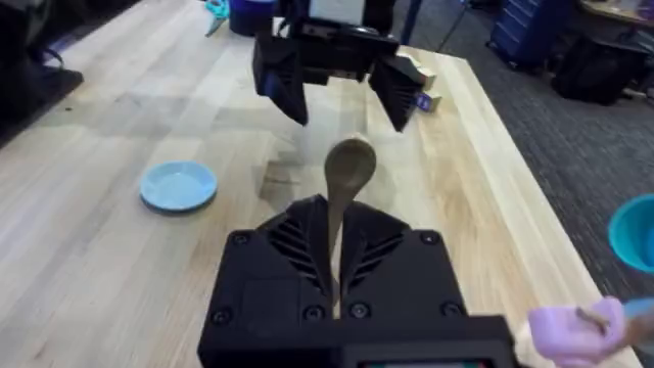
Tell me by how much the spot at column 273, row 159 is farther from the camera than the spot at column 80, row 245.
around 0.150 metres
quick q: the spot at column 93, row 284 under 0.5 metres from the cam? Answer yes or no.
yes
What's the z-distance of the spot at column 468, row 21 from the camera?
around 4.658 metres
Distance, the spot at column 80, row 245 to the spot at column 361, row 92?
around 0.506 metres
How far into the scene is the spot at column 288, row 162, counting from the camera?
around 0.501 metres
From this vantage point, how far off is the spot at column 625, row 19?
around 3.408 metres
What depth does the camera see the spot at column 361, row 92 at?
around 0.697 metres
